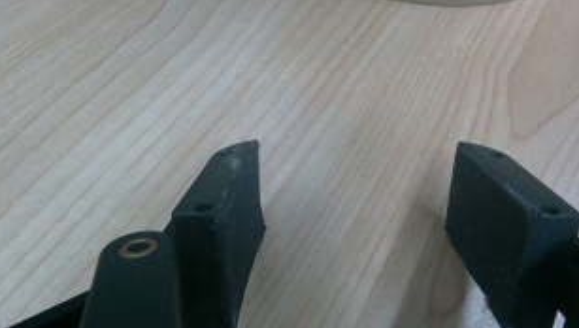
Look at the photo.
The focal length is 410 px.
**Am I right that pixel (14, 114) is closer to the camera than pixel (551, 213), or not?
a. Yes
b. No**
b.

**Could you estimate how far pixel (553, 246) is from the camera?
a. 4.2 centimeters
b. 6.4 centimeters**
b.

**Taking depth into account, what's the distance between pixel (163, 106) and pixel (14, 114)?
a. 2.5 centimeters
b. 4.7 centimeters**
b.

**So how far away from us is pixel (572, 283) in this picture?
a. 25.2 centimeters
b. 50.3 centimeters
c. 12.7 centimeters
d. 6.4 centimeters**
d.

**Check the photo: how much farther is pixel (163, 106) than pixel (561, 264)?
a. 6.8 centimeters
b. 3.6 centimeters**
a.

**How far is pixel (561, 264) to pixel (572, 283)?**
0.3 centimeters

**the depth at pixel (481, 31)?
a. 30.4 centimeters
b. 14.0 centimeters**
b.

